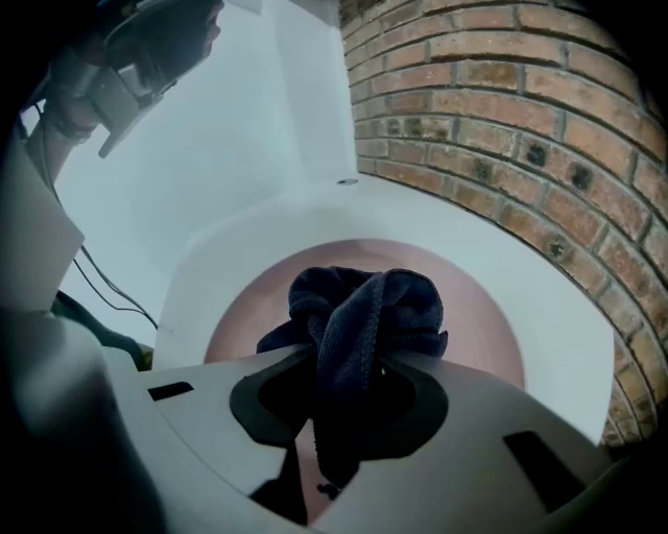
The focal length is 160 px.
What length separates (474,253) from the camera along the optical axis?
186 mm

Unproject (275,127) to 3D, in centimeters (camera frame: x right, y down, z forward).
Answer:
(-18.0, -39.1, 34.4)

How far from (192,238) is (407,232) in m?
0.551

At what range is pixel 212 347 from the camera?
0.349 ft

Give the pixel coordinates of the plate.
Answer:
(480, 335)

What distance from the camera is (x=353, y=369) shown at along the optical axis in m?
0.072

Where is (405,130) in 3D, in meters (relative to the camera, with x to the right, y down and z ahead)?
(0.157, -0.318, 0.288)

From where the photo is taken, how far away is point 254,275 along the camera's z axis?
0.211m

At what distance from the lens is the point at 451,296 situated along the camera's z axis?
0.131 m

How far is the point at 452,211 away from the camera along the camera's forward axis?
0.271m

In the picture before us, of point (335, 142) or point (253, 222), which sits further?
point (335, 142)

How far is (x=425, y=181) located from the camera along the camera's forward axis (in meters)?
0.321

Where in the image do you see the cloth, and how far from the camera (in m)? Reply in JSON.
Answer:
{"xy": [365, 304], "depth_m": 0.084}

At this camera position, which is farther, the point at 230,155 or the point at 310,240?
the point at 230,155

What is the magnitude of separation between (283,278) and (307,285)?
0.227ft

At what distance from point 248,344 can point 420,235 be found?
26.5 cm

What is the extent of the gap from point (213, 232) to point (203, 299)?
254mm

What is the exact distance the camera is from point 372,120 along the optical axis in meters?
0.348
